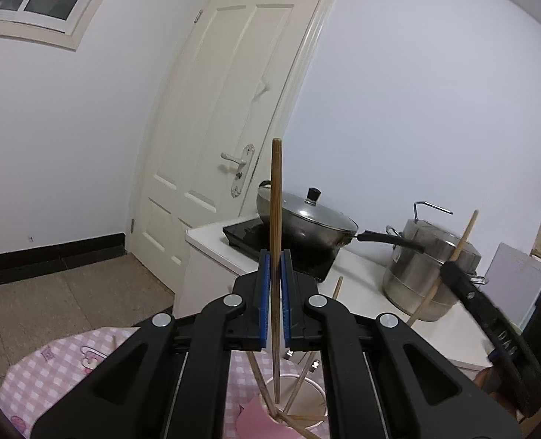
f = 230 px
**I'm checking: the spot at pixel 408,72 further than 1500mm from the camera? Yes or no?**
No

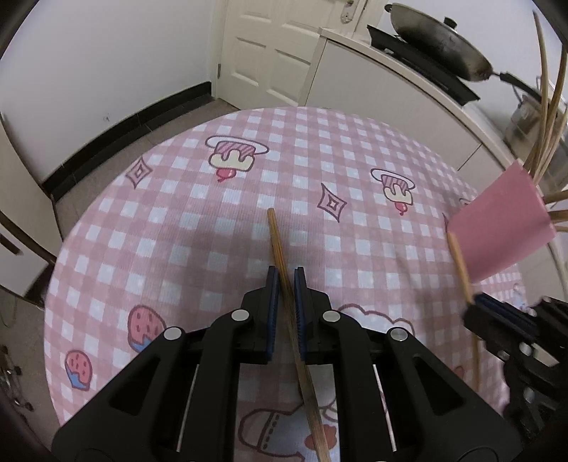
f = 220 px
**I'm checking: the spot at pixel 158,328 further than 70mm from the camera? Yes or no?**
Yes

